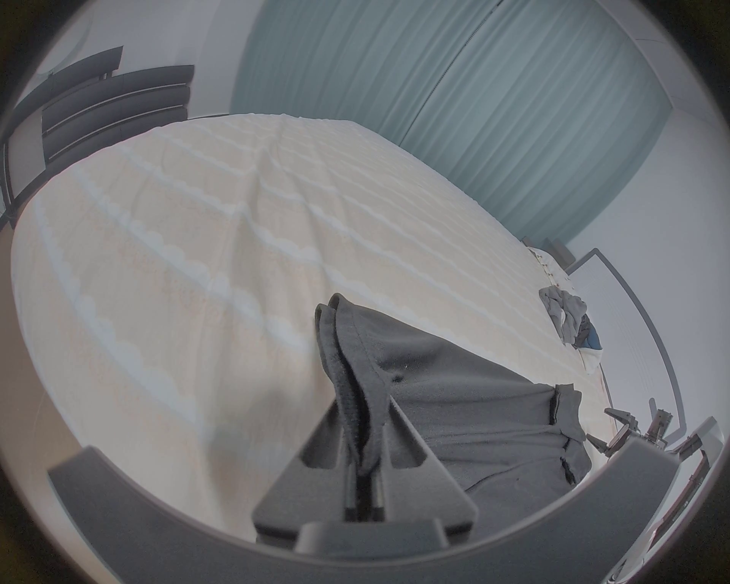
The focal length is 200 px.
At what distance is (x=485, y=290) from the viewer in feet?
1.081

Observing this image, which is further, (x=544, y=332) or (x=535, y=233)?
(x=535, y=233)

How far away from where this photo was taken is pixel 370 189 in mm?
347

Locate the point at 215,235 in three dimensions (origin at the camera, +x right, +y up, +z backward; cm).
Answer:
(-12.9, 5.0, -14.1)

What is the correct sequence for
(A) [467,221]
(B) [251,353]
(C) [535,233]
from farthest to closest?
(C) [535,233], (A) [467,221], (B) [251,353]

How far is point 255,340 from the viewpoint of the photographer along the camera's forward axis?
0.394ft

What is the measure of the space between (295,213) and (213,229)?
0.297 ft

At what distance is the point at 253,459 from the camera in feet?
0.254

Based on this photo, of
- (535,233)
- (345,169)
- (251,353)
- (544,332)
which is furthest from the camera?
(535,233)

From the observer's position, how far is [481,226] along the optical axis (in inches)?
25.42

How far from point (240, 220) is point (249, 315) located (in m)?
0.098

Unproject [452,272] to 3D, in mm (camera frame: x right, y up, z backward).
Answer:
(143, 33, -304)

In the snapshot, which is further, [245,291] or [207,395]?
[245,291]

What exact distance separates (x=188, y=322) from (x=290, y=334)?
0.070m

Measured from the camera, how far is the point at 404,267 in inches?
9.68

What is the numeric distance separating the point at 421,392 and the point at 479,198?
5.436ft

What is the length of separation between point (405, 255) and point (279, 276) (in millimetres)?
171

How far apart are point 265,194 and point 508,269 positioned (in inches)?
24.86

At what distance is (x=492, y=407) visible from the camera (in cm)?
16.0

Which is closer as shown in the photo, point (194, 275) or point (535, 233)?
point (194, 275)

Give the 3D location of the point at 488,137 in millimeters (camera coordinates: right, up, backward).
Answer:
(857, 1073, -993)

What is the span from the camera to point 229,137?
24.6 cm

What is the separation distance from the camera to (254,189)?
0.195 meters
